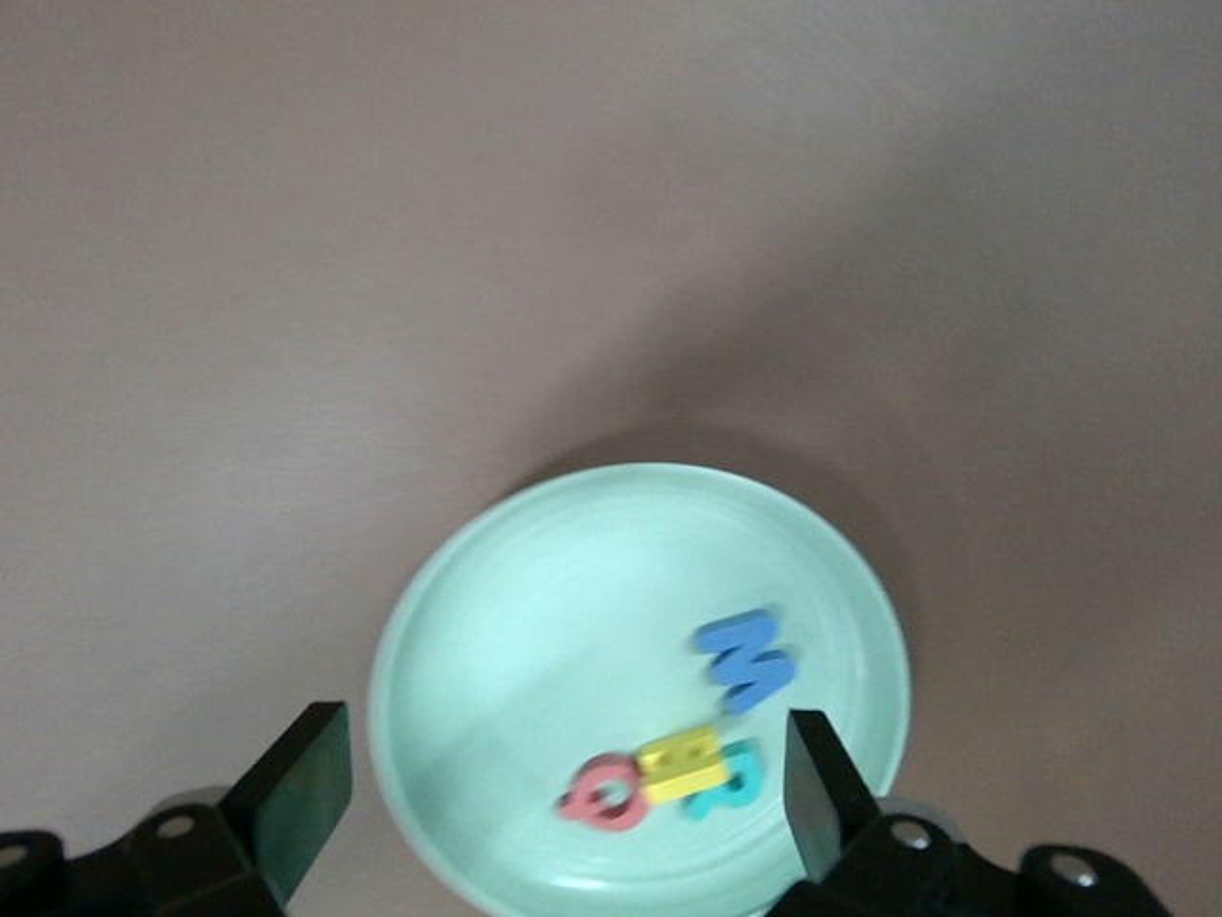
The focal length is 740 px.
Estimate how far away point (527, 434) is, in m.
0.274
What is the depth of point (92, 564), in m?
0.279
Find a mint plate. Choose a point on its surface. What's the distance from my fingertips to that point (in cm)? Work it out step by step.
Where the fingertips would meet: at (570, 747), depth ~ 16.4 cm
Mint plate: at (457, 633), depth ~ 27.9 cm
Forward = object depth - fingertip depth = 27.9 - 16.4 = 11.5 cm
Right of the fingertips ~ -5.0 cm
Down from the fingertips ~ 0.0 cm
Straight-line distance = sqrt(forward**2 + right**2 + down**2) = sqrt(11.5**2 + (-5.0)**2 + 0.0**2) = 12.5 cm
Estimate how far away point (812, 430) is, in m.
0.278
